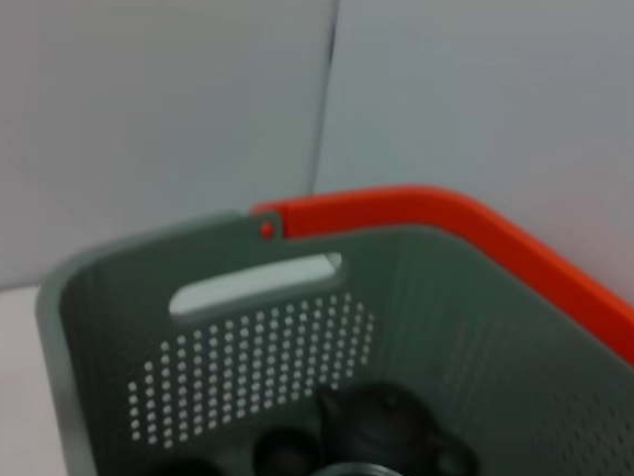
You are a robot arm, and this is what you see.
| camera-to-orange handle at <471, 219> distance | 40.0 cm. |
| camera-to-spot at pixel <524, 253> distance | 37.5 cm. |
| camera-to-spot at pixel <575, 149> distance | 38.5 cm. |
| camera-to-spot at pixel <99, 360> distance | 35.2 cm. |
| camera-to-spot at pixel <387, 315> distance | 45.6 cm. |
